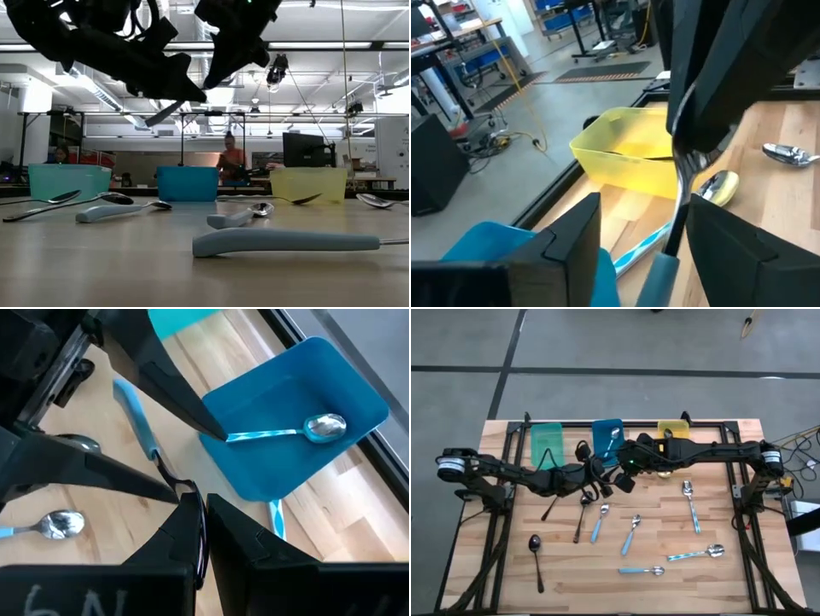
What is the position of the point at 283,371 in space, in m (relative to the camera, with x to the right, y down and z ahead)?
(0.101, -0.117, 0.363)

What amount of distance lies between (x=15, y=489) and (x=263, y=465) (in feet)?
0.912

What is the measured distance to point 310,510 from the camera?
0.334m

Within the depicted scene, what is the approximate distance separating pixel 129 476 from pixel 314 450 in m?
0.290

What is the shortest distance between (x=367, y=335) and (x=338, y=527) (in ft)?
5.637

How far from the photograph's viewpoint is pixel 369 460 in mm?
367

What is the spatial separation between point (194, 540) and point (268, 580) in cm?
2.4

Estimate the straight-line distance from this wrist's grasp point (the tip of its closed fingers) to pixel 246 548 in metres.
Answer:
0.045

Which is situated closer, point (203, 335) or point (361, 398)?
point (361, 398)

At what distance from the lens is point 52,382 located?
117 millimetres

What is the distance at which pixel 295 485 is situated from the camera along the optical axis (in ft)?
0.886

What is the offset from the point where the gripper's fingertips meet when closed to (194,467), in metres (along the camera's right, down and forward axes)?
(-0.015, -0.012, 0.216)

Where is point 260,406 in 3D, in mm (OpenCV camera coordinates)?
(71, -72, 363)

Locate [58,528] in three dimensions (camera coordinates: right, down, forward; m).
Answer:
(-0.150, 0.068, 0.273)

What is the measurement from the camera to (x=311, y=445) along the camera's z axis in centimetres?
35.9

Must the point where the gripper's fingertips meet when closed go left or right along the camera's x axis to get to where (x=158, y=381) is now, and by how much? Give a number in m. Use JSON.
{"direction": "left", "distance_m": 0.022}

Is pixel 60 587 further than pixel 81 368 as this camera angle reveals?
No

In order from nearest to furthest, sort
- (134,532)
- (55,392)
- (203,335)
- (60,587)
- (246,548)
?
(60,587) < (246,548) < (55,392) < (134,532) < (203,335)

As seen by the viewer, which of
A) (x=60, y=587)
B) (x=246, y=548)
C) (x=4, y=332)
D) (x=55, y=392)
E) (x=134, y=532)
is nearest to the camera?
(x=60, y=587)

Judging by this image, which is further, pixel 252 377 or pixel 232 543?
pixel 252 377

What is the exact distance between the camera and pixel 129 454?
1.039 feet

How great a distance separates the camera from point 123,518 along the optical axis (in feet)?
0.964

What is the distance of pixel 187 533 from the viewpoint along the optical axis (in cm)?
7.2

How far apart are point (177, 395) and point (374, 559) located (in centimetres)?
32.1

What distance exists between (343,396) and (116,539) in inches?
12.36

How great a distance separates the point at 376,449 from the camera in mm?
355

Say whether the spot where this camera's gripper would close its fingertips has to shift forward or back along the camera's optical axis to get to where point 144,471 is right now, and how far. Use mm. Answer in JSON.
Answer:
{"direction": "forward", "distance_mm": 205}
